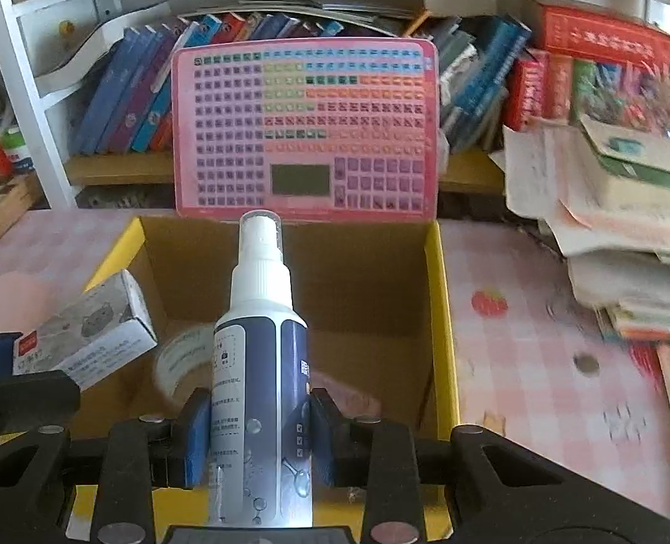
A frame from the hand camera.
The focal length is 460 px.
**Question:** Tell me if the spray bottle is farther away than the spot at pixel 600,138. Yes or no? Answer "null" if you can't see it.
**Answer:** no

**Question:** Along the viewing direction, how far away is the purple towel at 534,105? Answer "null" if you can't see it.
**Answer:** null

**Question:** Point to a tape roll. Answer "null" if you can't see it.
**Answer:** 180,357

